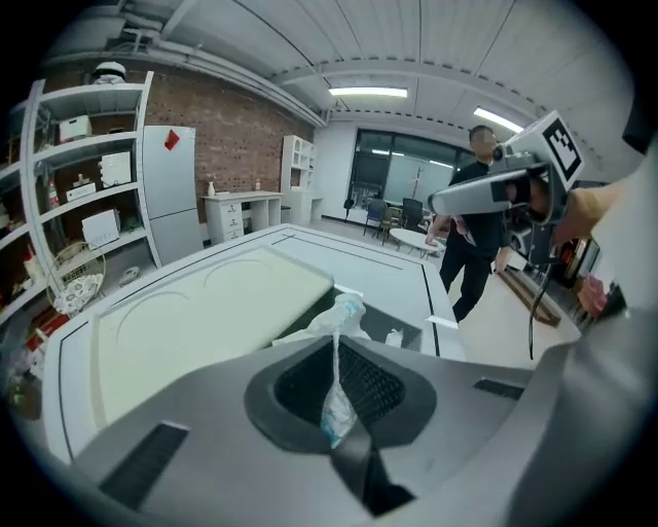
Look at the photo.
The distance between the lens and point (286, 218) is 10.9 feet.
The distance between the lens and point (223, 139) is 5.4 feet.
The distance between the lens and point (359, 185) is 12.9 feet.
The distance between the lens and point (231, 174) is 6.7 feet.
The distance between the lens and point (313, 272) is 0.6 feet.
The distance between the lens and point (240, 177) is 7.2 feet.
